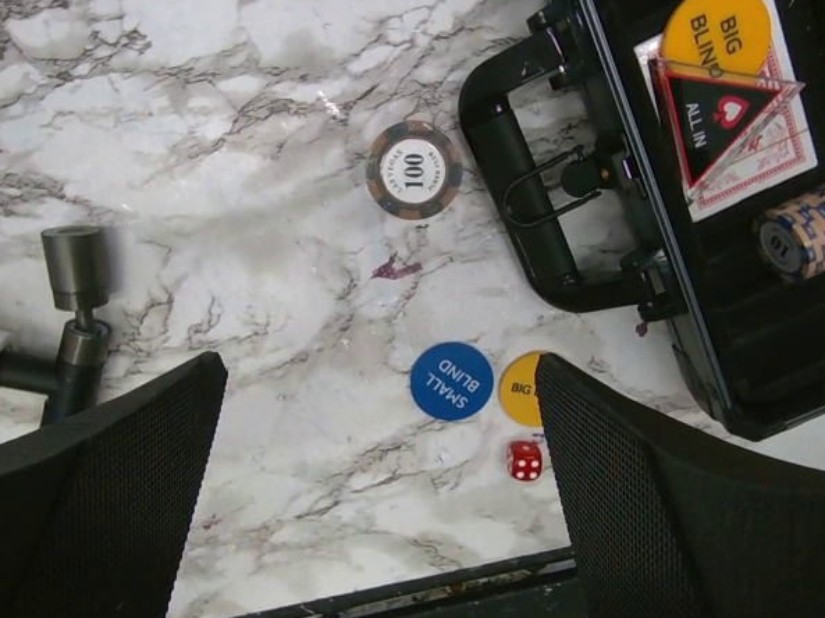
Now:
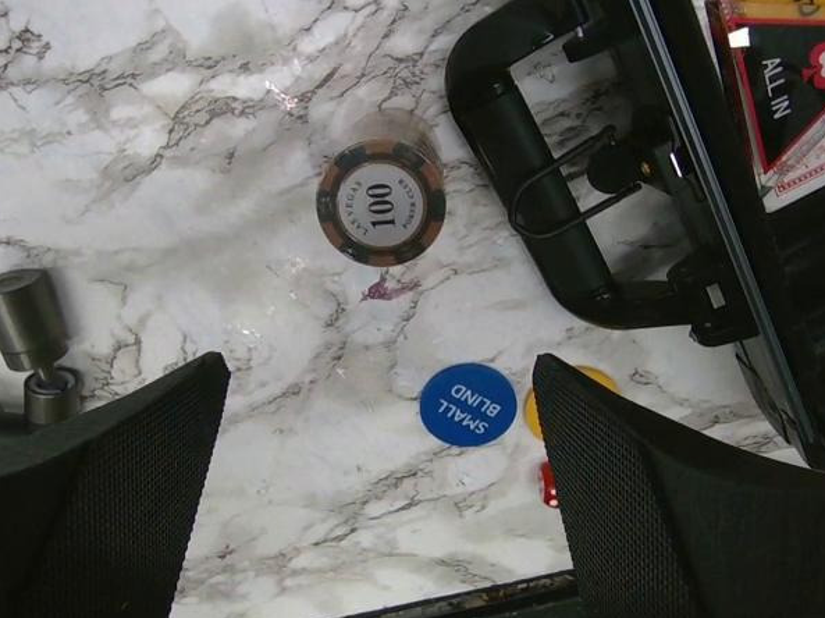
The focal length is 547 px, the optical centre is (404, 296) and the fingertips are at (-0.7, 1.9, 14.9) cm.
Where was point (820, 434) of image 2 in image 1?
[735, 403]
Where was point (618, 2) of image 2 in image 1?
[589, 51]
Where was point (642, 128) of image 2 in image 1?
[602, 148]
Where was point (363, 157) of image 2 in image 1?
[405, 133]
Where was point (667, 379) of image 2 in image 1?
[617, 369]
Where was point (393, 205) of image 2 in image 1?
[422, 172]
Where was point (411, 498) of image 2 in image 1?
[392, 472]
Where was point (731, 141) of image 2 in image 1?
[665, 156]
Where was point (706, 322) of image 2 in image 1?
[648, 301]
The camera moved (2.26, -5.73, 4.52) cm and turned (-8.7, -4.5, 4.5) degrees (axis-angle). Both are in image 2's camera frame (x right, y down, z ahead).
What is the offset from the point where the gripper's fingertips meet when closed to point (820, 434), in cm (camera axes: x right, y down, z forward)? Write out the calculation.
In image 1: (735, 403)
Lens distortion: small
With the camera's turn undone = (735, 403) rotated by (8.7, 4.5, -4.5) degrees = (796, 293)
Parallax in y = 293 - 434 = -141 px
Pixels from centre = 293 - 296 = -3 px
Depth = (focal length · move down - pixels from centre · move ahead) / parallax = (547 · (-5.73) - (-3) · 4.52) / (-141) = (-3134.31 - (-13.56)) / (-141) = -3120.75 / (-141) = 22.1 cm
Right of the camera ≈ 17.1 cm
Down from the camera ≈ 5.7 cm
From the fingertips = (right, down, depth) - fingertips = (17.1, 5.7, 22.1) - (-0.7, 1.9, 14.9) = (17.8, 3.8, 7.2) cm
Would the fingertips close on that exact spot? no
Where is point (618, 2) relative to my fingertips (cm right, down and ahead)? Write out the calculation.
In image 1: (589, 51)
Lens distortion: small
With the camera's turn undone = (589, 51) rotated by (8.7, 4.5, -4.5) degrees = (632, -85)
Parallax in y = -85 - 2 = -87 px
Pixels from centre = -85 - 296 = -381 px
Depth = (focal length · move down - pixels from centre · move ahead) / parallax = (547 · (-5.73) - (-381) · 4.52) / (-87) = (-3134.31 - (-1722.12)) / (-87) = -1412.19 / (-87) = 16.2 cm
Right of the camera = (x - centre x) · depth / focal length = (618 - 404) · 16.2 / 547 = 6.3 cm
Down from the camera = (y - centre y) · depth / focal length = (2 - 296) · 16.2 / 547 = -8.7 cm
From the fingertips = (right, down, depth) - fingertips = (6.3, -8.7, 16.2) - (-0.7, 1.9, 14.9) = (7.0, -10.6, 1.3) cm
Would the fingertips close on that exact spot? no
